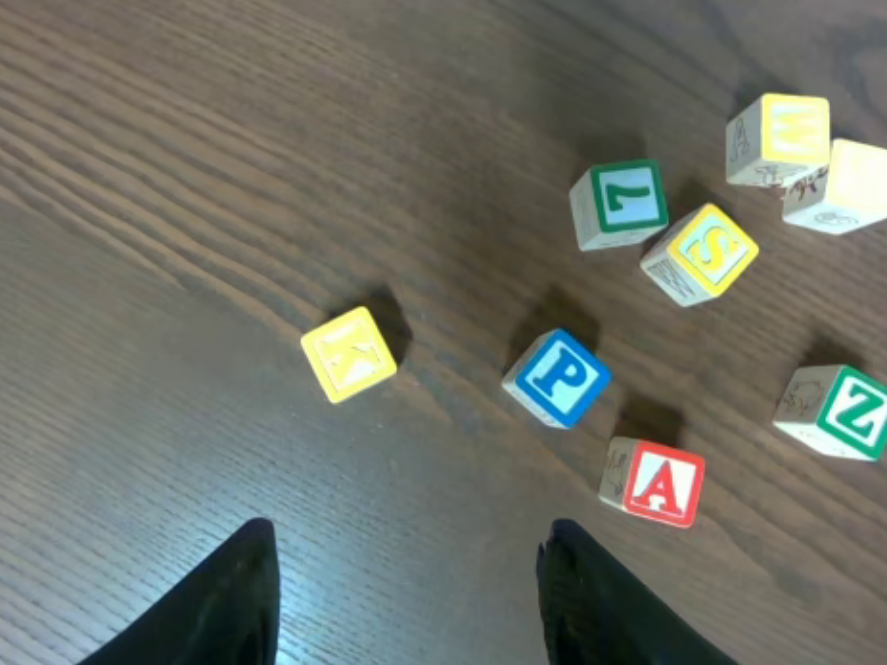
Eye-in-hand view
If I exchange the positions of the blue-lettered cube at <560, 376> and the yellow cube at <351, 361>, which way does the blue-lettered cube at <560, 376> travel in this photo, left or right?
left
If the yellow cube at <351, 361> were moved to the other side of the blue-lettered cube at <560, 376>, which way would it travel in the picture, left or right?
right
